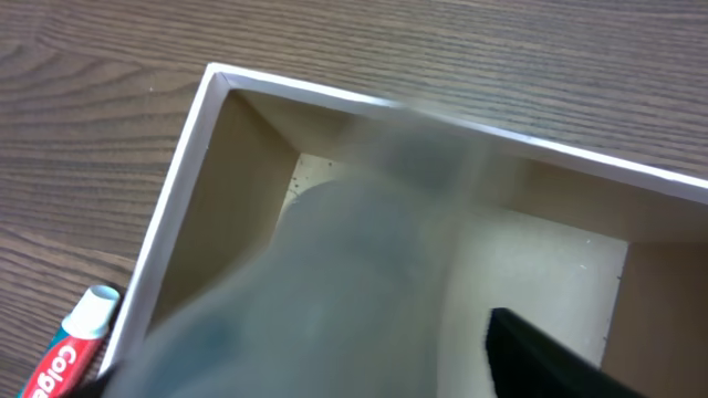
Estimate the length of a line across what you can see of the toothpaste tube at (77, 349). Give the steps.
Real size ≈ 2.2 cm
Opposite edges: (54, 336), (91, 358)
Size in the image = √((91 − 54)² + (358 − 336)²) = 43 px
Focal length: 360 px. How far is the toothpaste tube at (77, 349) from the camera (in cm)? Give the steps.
Distance = focal length × real size / size in the image = 360 × 2.2 / 43 = 18.4 cm
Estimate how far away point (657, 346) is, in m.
0.146
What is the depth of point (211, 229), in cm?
13.0
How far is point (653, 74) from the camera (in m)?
0.192
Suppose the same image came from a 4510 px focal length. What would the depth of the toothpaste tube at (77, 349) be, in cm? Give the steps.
Distance = focal length × real size / size in the image = 4510 × 2.2 / 43 = 230.7 cm
